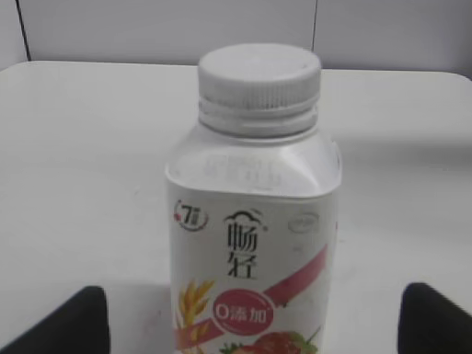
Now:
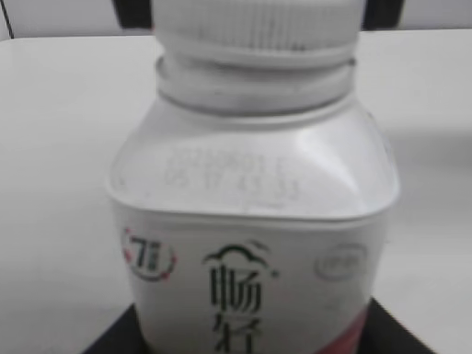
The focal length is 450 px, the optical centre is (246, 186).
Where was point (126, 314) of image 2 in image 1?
on the gripper
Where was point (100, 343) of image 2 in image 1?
on the gripper
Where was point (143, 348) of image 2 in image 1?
on the gripper
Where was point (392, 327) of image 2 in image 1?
on the gripper
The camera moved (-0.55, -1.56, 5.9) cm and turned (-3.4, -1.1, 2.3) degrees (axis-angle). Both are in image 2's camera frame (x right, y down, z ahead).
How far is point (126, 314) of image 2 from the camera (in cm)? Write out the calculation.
Match in image 1: it moves with the camera, so can't triangulate
Depth ≈ 9.9 cm
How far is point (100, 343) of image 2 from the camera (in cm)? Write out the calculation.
Match in image 1: it moves with the camera, so can't triangulate
Depth ≈ 8.8 cm
